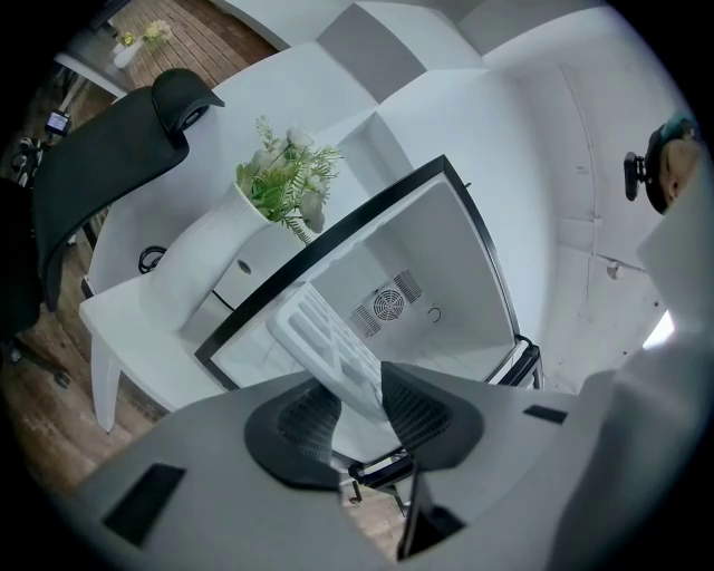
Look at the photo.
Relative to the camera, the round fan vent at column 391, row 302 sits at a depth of 0.422m.
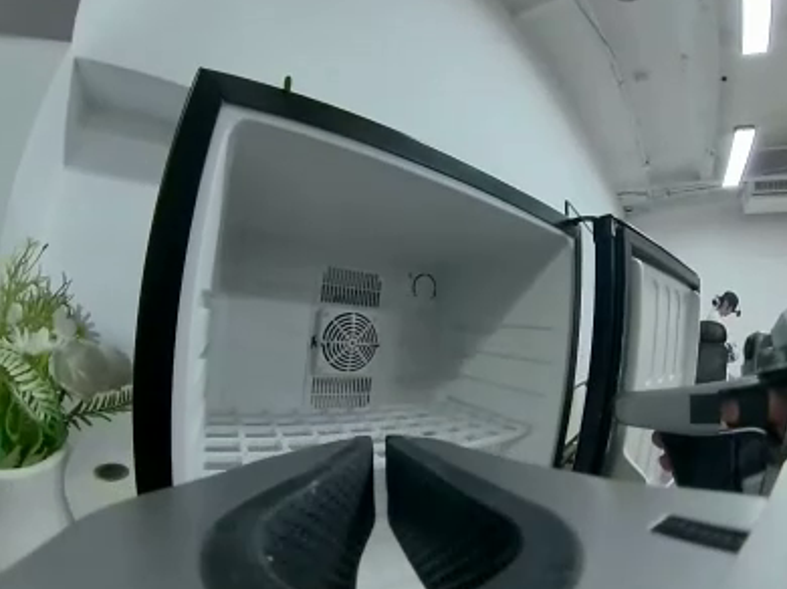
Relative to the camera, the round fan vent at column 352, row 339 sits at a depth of 0.402m.
